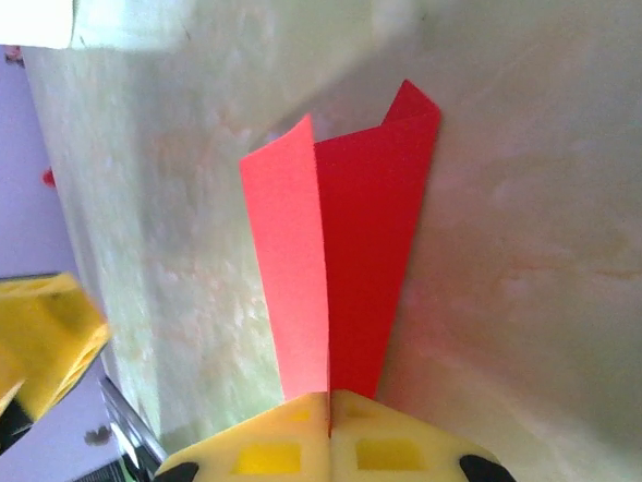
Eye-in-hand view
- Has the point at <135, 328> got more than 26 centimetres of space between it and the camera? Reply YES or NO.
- YES
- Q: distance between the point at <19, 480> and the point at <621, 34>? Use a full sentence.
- A string stretched from the point at <19, 480> to the point at <621, 34> would measure 82.0 centimetres.
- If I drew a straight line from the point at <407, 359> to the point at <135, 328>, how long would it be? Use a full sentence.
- The vector from the point at <407, 359> to the point at <135, 328> has a length of 33.1 centimetres.
